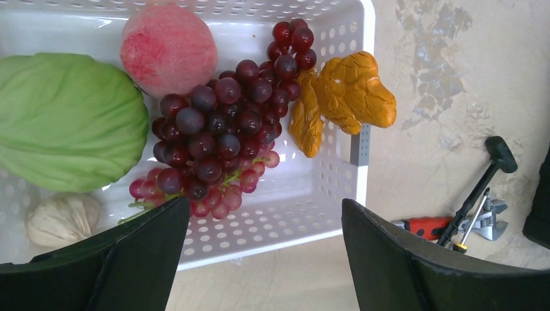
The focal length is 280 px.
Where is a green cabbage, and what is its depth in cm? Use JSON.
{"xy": [65, 120], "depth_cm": 16.7}
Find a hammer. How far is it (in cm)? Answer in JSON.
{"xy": [496, 161], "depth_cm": 42.7}
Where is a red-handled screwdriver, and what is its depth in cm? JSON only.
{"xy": [425, 227], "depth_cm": 40.7}
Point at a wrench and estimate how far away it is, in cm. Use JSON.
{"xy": [488, 217], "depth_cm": 45.4}
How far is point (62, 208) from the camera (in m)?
0.218
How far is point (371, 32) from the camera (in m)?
0.228
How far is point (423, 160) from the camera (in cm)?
39.5
